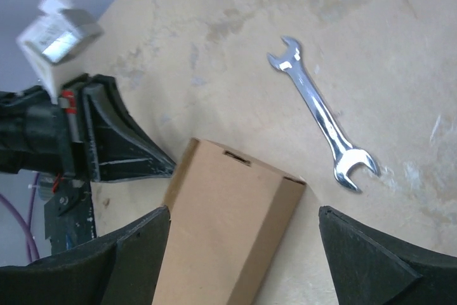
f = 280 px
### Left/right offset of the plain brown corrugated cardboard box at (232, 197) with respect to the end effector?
Left by 11 mm

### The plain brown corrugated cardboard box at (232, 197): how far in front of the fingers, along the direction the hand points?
Approx. 46 mm

